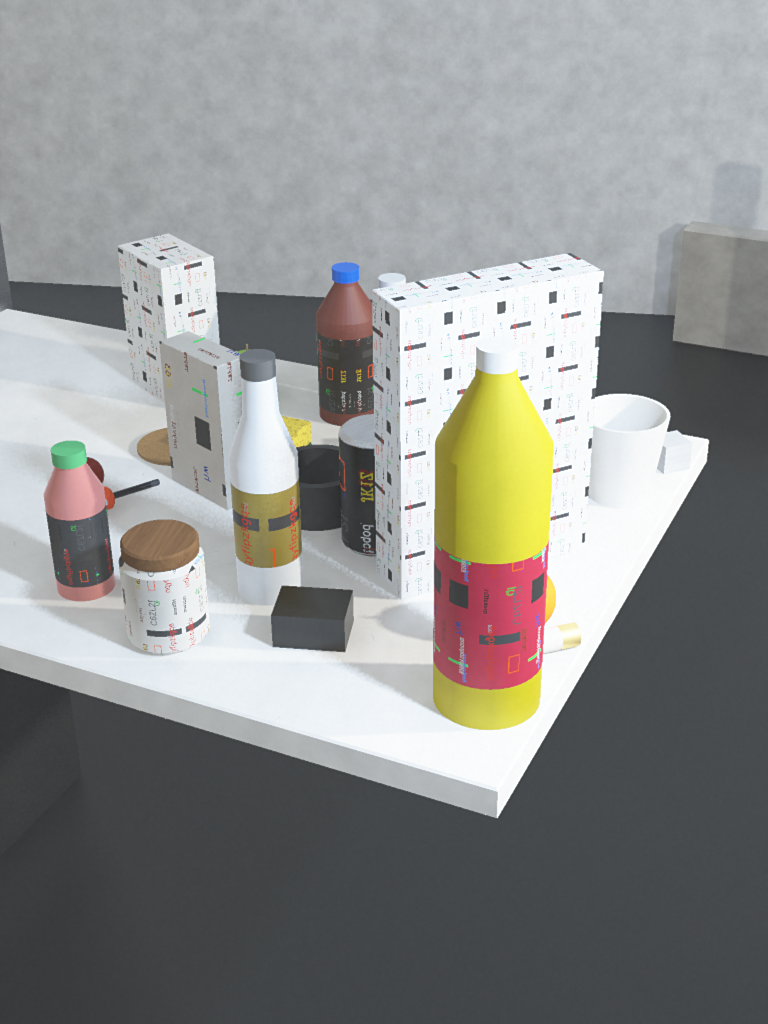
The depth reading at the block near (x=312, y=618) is 1.23 m.
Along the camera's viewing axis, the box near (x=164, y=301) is 1.59 m out.
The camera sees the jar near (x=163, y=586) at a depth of 1.20 m.
